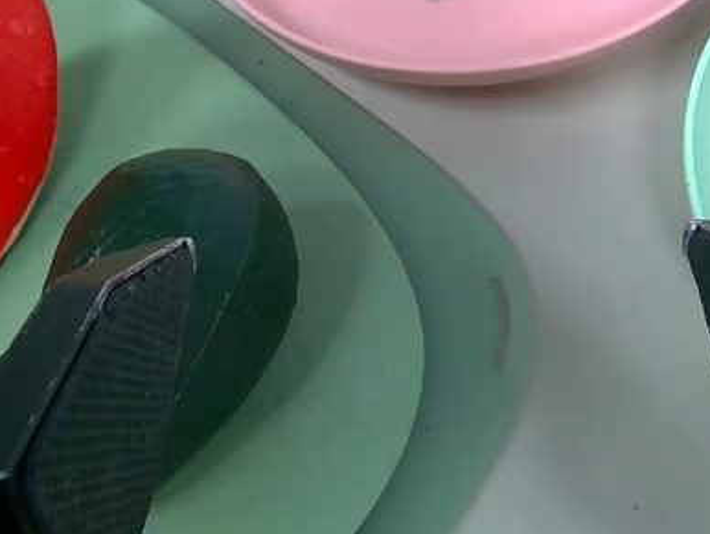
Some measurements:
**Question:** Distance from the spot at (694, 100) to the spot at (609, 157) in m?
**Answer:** ~0.028 meters.

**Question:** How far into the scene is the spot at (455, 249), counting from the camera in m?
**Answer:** ~0.197 meters.

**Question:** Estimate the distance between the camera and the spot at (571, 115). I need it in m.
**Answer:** ~0.209 meters.

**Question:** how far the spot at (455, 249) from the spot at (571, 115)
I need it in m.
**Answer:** ~0.055 meters.

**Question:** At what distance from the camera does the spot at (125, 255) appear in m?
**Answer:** ~0.089 meters.

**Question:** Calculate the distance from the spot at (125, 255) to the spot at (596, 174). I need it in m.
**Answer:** ~0.149 meters.

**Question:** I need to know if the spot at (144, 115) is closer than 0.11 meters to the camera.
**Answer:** No.

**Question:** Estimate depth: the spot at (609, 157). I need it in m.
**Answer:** ~0.202 meters.

